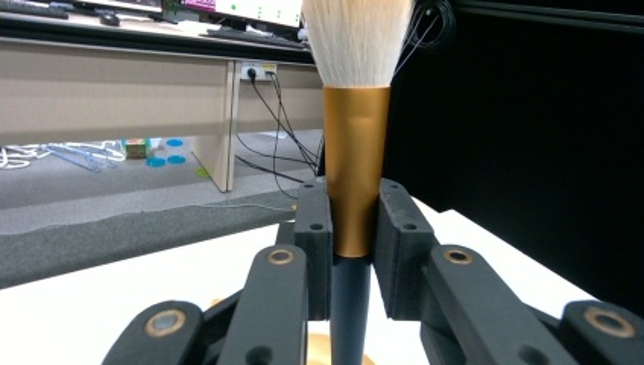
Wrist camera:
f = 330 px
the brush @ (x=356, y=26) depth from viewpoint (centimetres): 7.7
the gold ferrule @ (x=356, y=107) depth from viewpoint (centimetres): 8.5
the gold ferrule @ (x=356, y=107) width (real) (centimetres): 1.6
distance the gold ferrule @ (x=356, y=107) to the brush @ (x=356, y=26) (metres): 0.019
